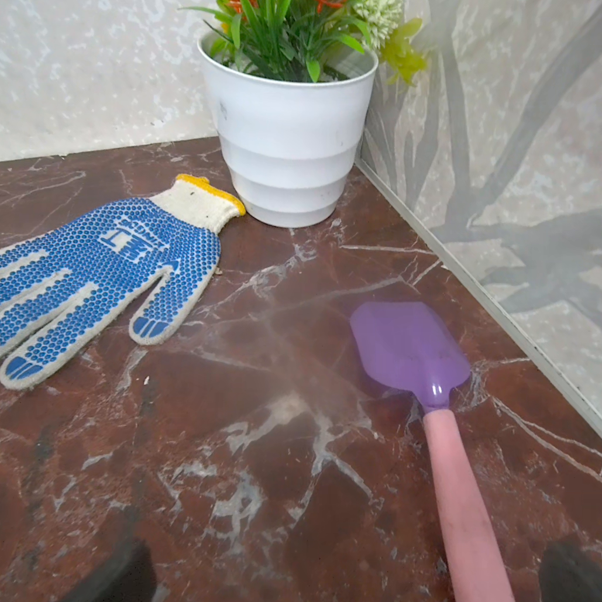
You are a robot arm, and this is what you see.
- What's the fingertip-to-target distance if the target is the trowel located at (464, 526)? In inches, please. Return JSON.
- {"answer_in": 4.3}
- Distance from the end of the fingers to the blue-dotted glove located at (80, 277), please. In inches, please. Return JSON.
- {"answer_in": 11.1}
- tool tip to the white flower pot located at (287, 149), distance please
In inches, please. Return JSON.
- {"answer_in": 10.3}
